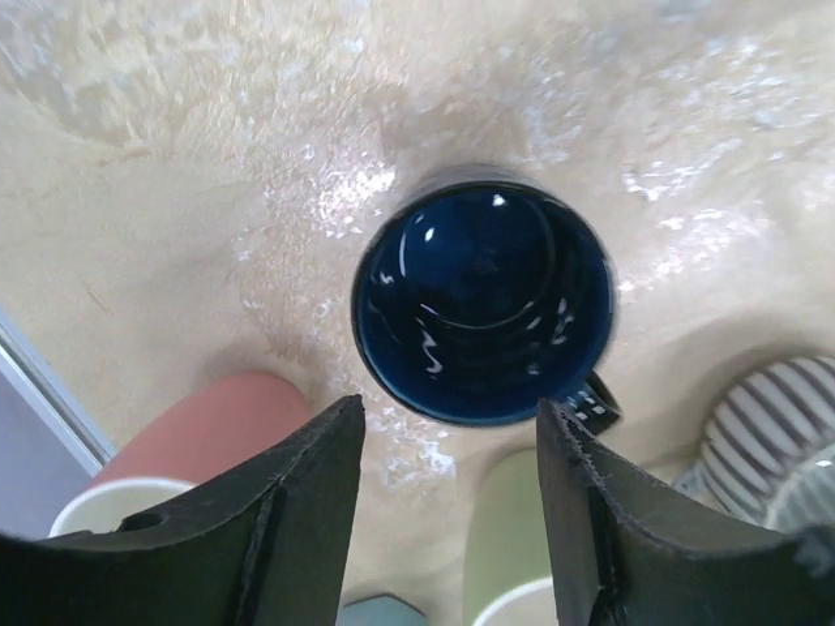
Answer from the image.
Query: If the arm is centered on the ribbed grey mug seen at (826, 450) and needs to be centered on the handle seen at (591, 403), does it move right or left in the camera view?
Result: left
Query: If the handle is nudged a bit to the right in the camera view, does the horizontal gap between it and the ribbed grey mug seen at (826, 450) shrink?
Result: yes
Query: Scanning the photo from top to bottom, which of the handle or the dark blue mug seen at (484, 292) would you reach last?
Result: the handle
